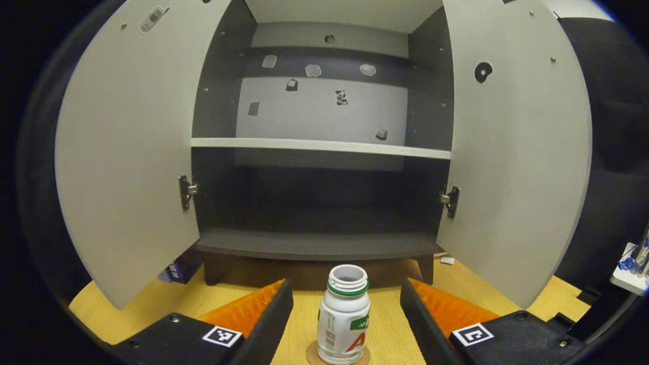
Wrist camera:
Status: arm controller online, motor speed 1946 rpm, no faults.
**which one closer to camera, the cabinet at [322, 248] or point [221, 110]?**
The cabinet at [322, 248]

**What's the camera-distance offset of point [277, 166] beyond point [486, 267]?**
Approximately 362 mm

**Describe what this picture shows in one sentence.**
A white bottle stands on a wooden surface between two orange gripper fingers, in front of an empty cabinet with its doors wide open.

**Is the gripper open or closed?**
It is open.

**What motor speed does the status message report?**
1946 rpm

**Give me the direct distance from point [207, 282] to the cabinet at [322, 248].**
Approximately 266 mm

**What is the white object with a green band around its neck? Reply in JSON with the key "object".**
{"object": "bottle"}

